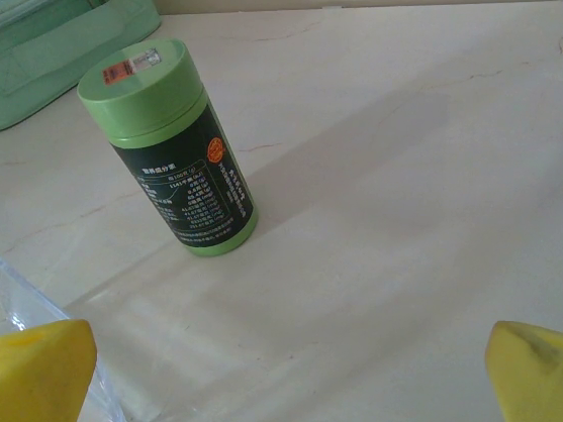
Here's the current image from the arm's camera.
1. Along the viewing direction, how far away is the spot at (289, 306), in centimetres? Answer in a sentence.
The depth of the spot at (289, 306) is 19.4 cm.
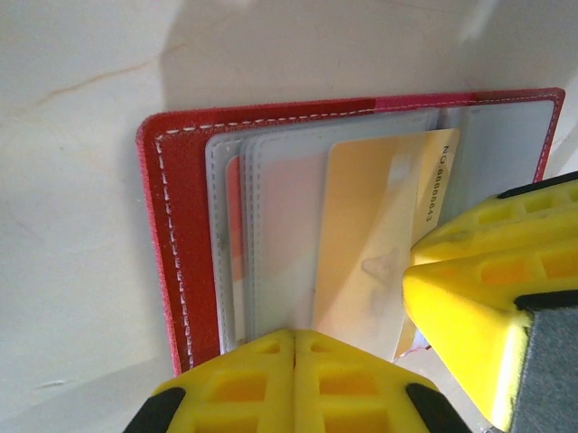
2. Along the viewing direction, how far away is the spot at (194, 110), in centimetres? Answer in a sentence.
The depth of the spot at (194, 110) is 6.7 cm.
